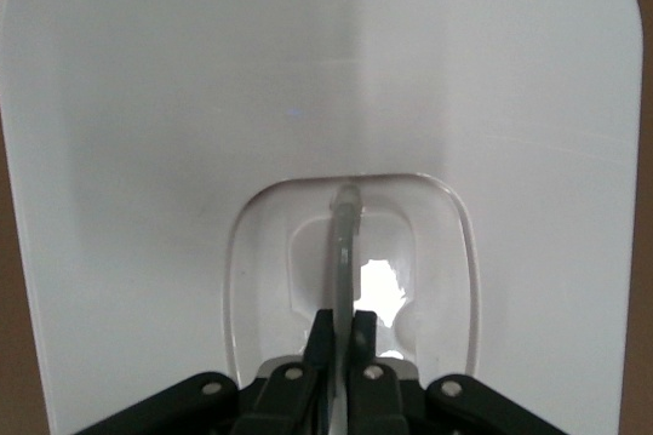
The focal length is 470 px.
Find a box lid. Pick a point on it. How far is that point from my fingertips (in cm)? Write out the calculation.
Where the fingertips would meet: pixel (345, 354), depth ≈ 16.4 cm
Box lid: pixel (492, 113), depth ≈ 17.7 cm
Forward = object depth − fingertip depth = 17.7 − 16.4 = 1.3 cm
Right of the fingertips ≈ 5.5 cm
Down from the fingertips ≈ -8.6 cm
Distance = √(forward² + right² + down²) = √(1.3² + 5.5² + (-8.6)²) = 10.3 cm
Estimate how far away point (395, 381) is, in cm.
11.6
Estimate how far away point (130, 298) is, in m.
0.174
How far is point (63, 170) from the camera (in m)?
0.166
